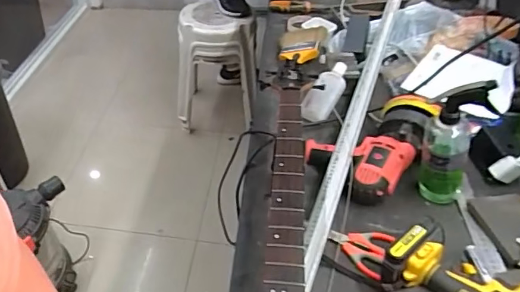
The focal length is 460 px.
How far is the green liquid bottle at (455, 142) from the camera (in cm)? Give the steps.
Edge pixels: (494, 80), (429, 201)
True size ≈ 22.1 cm
Size in the image = sqrt((494 - 429)^2 + (201 - 80)^2) = 137 px
Depth = focal length * true size / size in the image = 460 * 22.1 / 137 = 74.2 cm
